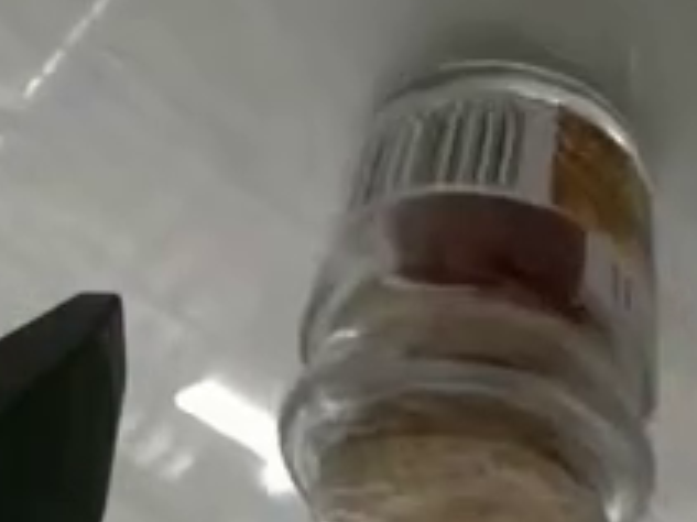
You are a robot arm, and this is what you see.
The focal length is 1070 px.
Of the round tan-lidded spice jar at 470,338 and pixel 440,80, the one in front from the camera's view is the round tan-lidded spice jar at 470,338.
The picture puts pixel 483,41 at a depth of 135 mm.
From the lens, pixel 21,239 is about 179 mm away.
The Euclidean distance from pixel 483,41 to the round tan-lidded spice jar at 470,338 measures 45 mm.
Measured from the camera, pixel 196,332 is 187 mm away.
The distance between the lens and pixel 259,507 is 223 mm.
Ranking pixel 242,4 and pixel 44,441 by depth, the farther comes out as pixel 242,4.
